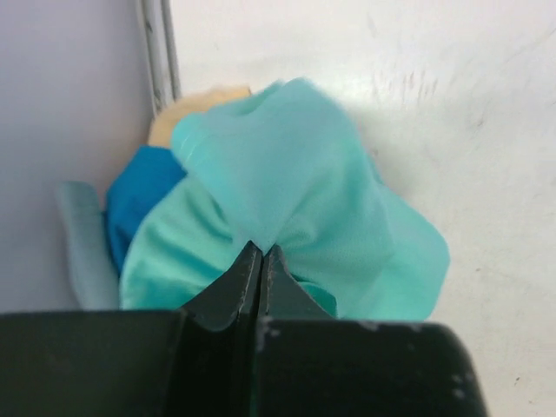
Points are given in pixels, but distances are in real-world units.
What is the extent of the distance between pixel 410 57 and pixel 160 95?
255 millimetres

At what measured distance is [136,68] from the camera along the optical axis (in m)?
0.373

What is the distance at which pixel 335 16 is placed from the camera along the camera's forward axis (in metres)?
0.313

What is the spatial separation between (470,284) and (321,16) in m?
0.304

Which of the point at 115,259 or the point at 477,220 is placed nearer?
the point at 115,259

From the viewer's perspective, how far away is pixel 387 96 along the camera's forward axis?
32.1cm

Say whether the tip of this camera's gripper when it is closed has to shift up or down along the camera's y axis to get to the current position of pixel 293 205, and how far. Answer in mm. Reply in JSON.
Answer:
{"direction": "up", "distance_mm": 20}

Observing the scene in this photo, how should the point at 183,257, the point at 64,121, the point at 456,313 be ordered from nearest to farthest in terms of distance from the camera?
the point at 183,257 → the point at 64,121 → the point at 456,313

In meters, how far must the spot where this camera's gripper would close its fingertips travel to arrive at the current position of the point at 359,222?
0.060

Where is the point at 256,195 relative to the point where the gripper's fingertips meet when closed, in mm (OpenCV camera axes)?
(-4, -25, 9)

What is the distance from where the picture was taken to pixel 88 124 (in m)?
0.315

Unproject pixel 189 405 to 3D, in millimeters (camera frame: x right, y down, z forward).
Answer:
(-11, 24, 42)

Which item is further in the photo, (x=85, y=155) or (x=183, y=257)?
(x=85, y=155)

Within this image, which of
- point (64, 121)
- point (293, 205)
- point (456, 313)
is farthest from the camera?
point (456, 313)

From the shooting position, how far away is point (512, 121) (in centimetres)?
30.6

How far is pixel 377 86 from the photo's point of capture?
32.1 cm

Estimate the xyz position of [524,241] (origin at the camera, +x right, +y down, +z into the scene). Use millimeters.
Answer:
(242, 28, 329)

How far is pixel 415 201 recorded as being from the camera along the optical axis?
340mm

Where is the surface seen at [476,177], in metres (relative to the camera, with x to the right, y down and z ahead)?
(0.191, -0.033, 0.323)

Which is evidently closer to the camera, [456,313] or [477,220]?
[477,220]

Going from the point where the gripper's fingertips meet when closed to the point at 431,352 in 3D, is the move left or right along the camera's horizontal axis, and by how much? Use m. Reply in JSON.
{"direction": "right", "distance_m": 0.019}

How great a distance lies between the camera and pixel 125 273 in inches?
8.46

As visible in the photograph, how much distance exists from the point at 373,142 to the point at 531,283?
0.212m

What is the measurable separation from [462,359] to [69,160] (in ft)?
1.090

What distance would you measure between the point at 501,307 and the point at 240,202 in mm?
331

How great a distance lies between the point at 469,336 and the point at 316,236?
0.970ft

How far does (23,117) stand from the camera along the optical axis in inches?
9.97
